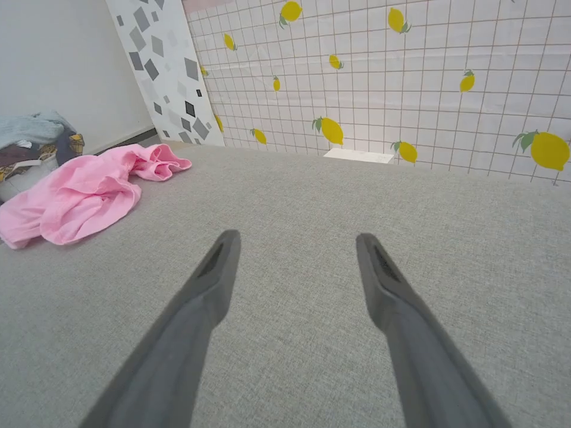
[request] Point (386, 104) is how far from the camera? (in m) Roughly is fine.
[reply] 0.82 m
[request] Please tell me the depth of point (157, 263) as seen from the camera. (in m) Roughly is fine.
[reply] 0.30 m
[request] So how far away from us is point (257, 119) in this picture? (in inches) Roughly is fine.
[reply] 45 in
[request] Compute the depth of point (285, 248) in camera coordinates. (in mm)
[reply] 280 mm
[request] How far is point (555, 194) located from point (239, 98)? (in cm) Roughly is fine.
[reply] 104 cm
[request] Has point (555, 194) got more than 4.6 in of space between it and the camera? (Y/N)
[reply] Y
